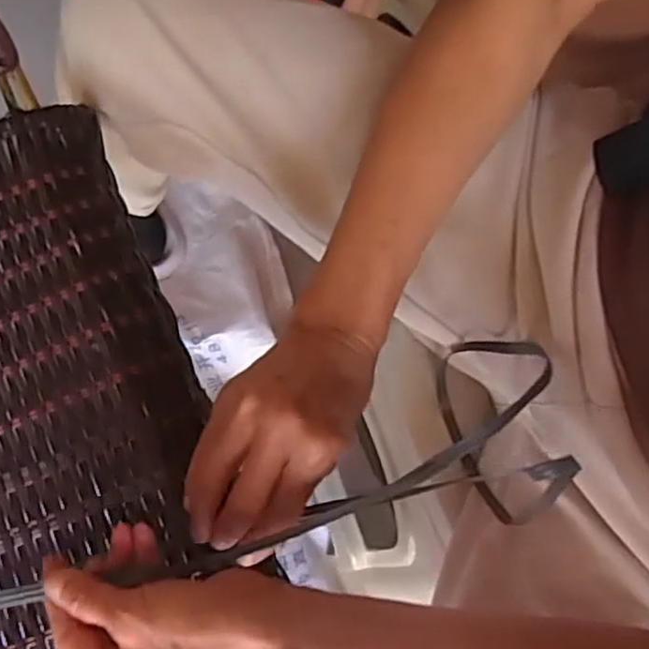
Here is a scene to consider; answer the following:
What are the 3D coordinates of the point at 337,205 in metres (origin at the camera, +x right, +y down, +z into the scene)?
(0.004, -0.076, 0.470)

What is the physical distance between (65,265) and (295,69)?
0.180 metres

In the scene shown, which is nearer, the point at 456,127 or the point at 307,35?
the point at 456,127

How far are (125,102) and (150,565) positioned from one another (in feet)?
0.956

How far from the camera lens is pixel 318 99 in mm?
441

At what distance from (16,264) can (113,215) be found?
0.067m

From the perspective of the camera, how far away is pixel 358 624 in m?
0.303

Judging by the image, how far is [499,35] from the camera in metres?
0.355

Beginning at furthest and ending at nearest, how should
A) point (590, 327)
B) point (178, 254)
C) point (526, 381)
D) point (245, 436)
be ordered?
1. point (178, 254)
2. point (526, 381)
3. point (590, 327)
4. point (245, 436)

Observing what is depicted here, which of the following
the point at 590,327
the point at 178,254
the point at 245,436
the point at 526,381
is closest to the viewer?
the point at 245,436

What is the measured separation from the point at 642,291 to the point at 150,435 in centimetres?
26.2

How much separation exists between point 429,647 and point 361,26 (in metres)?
0.345

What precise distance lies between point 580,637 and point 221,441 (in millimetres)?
176

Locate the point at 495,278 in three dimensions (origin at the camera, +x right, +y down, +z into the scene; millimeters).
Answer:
(104, -29, 485)

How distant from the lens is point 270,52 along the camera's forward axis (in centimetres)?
42.6

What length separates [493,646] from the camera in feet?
1.008

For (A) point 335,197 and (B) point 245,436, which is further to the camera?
(A) point 335,197

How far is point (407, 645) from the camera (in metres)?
0.302

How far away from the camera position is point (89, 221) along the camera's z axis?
1.330 feet

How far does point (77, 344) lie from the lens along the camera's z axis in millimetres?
381

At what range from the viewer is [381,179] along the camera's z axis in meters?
0.366

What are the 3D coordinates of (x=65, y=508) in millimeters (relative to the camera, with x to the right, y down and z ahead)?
(-140, 99, 357)

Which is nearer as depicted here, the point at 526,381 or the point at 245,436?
the point at 245,436
